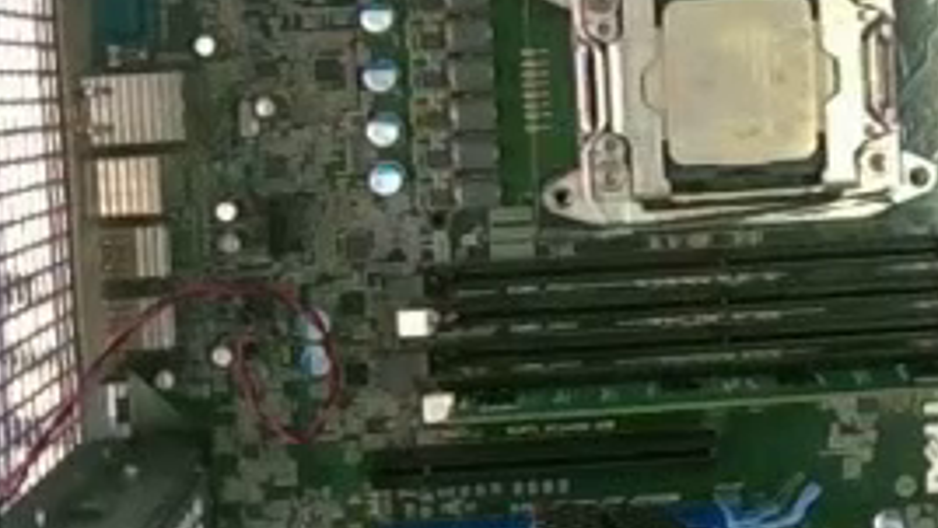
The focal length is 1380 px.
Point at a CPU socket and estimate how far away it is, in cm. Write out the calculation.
Position in the image: (736, 57)
Opposite edges: (578, 88), (896, 67)
Span in the image = sqrt((896 - 578)**2 + (88 - 67)**2) = 319 px
Physical span ~ 8.3 cm
Depth = focal length * physical span / span in the image = 1380 * 8.3 / 319 = 35.9 cm
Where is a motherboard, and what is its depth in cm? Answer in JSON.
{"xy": [596, 117], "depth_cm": 35.5}
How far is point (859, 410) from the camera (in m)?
0.364
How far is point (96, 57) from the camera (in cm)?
33.7
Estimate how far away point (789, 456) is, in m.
0.363
